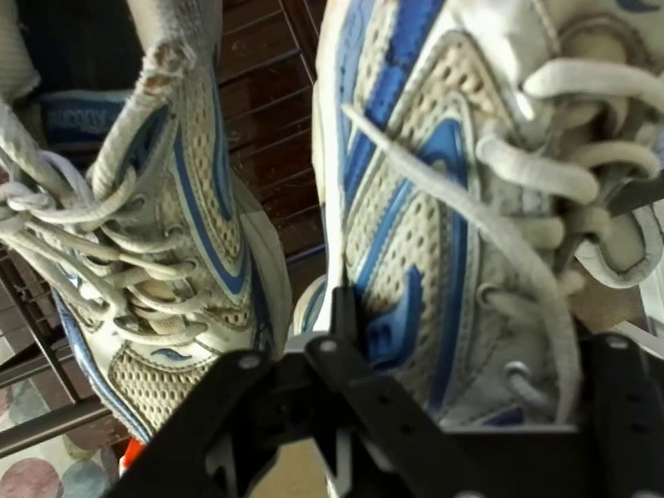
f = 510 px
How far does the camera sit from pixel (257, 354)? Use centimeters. 11.7 cm.
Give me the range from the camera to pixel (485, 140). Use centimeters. 11.4 cm.
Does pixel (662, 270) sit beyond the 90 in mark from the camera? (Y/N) N.
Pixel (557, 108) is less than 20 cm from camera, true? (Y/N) Y.
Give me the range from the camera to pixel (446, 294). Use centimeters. 12.6 cm.
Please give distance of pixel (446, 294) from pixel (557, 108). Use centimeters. 5.0 cm.
